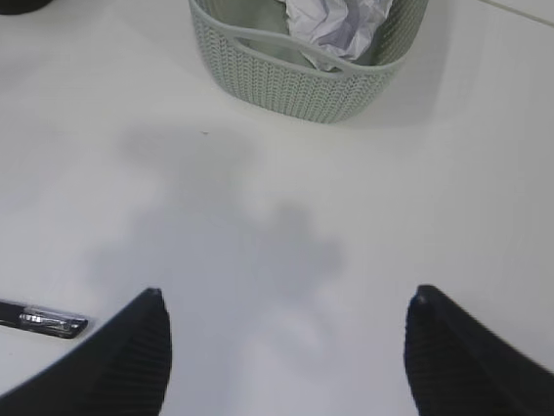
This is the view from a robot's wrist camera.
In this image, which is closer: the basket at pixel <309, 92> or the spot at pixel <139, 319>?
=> The spot at pixel <139, 319>.
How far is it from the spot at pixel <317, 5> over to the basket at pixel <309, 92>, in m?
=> 0.097 m.
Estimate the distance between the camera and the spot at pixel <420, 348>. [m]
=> 0.107 m.
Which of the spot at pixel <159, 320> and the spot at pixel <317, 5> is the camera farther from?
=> The spot at pixel <317, 5>.
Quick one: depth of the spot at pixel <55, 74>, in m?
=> 0.365 m.
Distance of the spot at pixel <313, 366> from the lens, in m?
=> 0.309 m.
